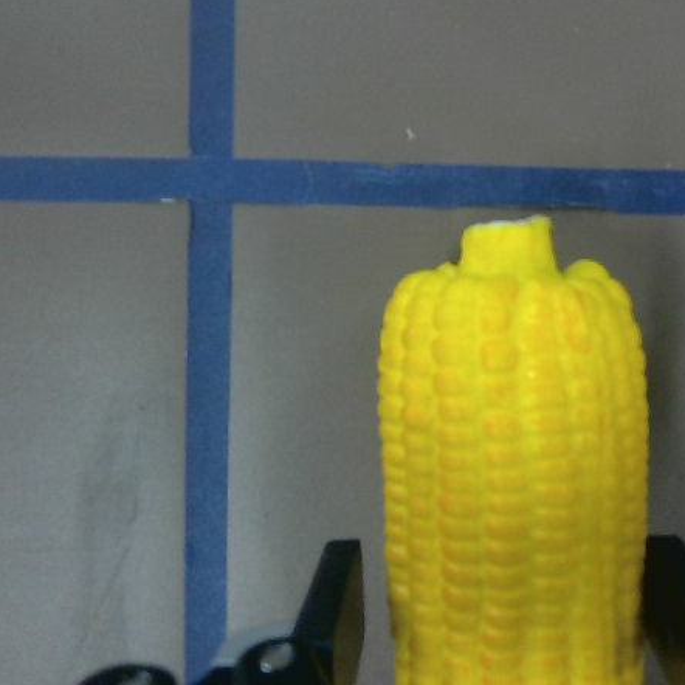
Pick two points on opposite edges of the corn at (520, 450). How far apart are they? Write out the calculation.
Actual size ≈ 4.6 cm
Edge pixels: (383, 450), (647, 450)
Size in the image = 647 − 383 = 264 px
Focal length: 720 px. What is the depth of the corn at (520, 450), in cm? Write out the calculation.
Distance from the camera = focal length × actual size ÷ size in the image = 720 × 4.6 ÷ 264 = 12.5 cm
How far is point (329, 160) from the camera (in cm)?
16.0
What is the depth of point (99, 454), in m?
0.17
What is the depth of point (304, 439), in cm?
16.5
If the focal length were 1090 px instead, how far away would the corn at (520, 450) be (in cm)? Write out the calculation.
Distance from the camera = focal length × actual size ÷ size in the image = 1090 × 4.6 ÷ 264 = 19.0 cm
